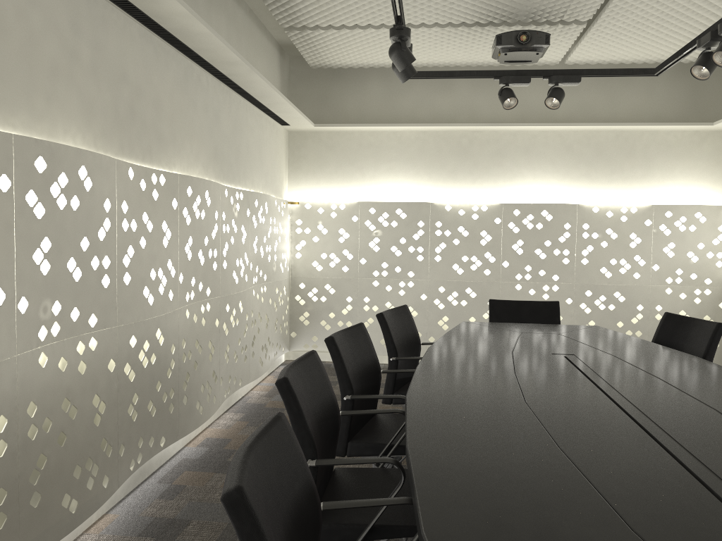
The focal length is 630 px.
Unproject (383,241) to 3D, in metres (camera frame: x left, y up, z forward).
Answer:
(-0.19, 0.25, 5.29)

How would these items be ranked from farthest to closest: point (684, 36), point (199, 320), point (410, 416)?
point (684, 36)
point (199, 320)
point (410, 416)

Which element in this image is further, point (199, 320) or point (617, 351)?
point (199, 320)

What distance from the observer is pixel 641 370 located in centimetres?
228

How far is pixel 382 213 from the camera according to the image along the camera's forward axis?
5264mm

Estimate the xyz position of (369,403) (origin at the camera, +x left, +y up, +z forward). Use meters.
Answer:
(-0.03, -0.55, 2.57)

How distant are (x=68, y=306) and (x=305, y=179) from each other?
3501 mm

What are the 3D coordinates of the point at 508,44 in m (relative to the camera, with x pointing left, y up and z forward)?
(-0.89, 1.37, 3.78)

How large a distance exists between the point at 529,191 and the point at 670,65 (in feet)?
6.43

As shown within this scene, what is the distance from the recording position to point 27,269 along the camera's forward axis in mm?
1899

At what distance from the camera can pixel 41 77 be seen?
6.68 feet

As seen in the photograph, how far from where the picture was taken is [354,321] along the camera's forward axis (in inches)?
211

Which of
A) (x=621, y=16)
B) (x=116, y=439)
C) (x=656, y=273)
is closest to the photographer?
(x=116, y=439)

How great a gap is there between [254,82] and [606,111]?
3032 mm

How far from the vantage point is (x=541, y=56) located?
4012 millimetres

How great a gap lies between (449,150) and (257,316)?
2200mm

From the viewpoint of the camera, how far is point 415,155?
536 centimetres

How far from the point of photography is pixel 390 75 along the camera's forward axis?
210 inches

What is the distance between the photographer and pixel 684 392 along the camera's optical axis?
196 cm

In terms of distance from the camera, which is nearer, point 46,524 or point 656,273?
point 46,524

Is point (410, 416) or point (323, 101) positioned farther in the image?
point (323, 101)

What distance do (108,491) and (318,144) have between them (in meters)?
3.67

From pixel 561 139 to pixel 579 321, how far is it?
1518mm
